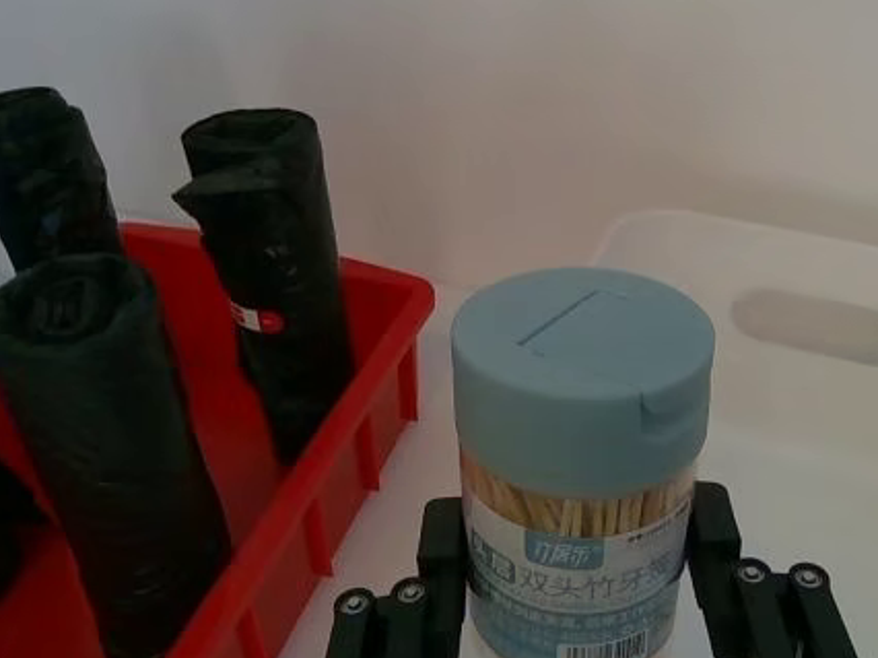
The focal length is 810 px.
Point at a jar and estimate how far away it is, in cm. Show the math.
Position in the image: (582, 366)
Endpoints: (462, 475), (693, 475)
Size in the image = 693 − 462 = 231 px
True size ≈ 4.0 cm
Distance from the camera = focal length × true size / size in the image = 810 × 4.0 / 231 = 14.0 cm
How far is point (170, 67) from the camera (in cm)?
47.3
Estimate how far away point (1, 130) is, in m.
0.296
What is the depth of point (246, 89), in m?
0.468
